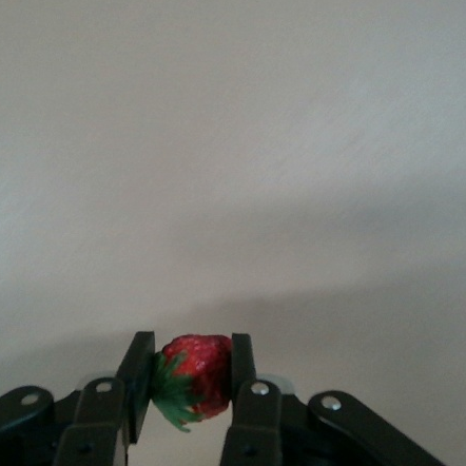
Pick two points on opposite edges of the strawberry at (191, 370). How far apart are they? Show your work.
Real span ≈ 3.0 cm
Edges: (191, 334), (191, 423)
Span in pixels = 423 - 334 = 89 px
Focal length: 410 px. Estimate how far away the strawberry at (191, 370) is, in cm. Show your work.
Depth = focal length * real span / span in pixels = 410 * 3.0 / 89 = 13.8 cm
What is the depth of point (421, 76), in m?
0.252
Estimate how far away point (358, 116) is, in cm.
24.6
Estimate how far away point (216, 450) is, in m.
0.234
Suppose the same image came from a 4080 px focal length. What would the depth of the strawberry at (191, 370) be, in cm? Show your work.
Depth = focal length * real span / span in pixels = 4080 * 3.0 / 89 = 137.5 cm
